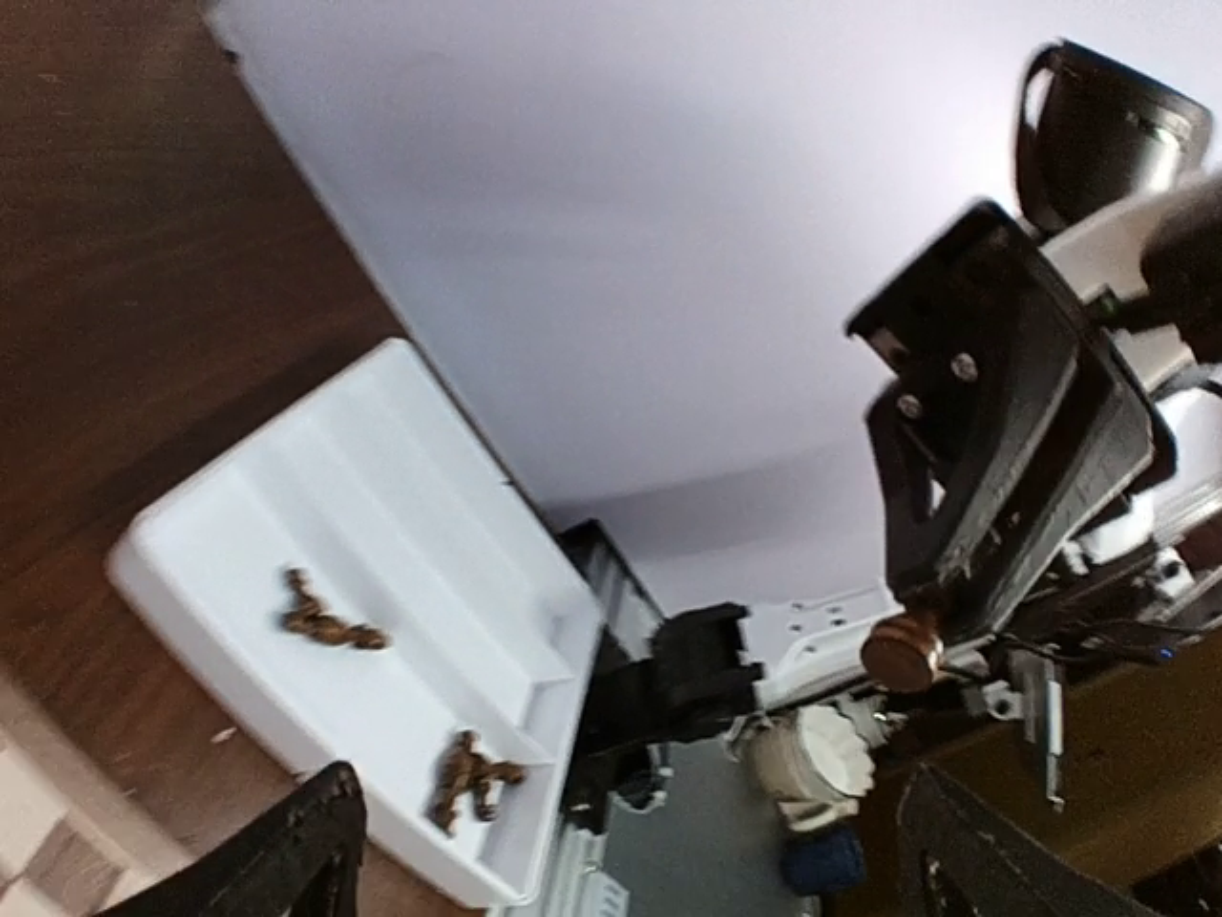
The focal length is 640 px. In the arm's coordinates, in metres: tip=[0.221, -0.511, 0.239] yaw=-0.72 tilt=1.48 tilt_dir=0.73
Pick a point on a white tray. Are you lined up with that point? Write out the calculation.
White tray: at (367, 488)
Where the gripper would land, going straight down: (149, 889)
Offset right in the image: about 0.005 m
Offset up in the image: about 0.275 m
Image right, in the arm's axes = (cos(yaw), sin(yaw)) = (cos(-0.72), sin(-0.72)) = (0.752, -0.659)
Image up, in the arm's axes = (-sin(yaw), cos(yaw)) = (0.659, 0.752)
Move = offset right * image right + offset up * image up = 0.005 * (0.752, -0.659) + 0.275 * (0.659, 0.752) = (0.185, 0.204) m
Goal = tip + move = (0.221, -0.511) + (0.185, 0.204) = (0.406, -0.307) m
Distance to move = sqrt(0.185^2 + 0.204^2) = 0.275 m
Lined up (within 0.02 m)? 0.275 >= 0.02, so no
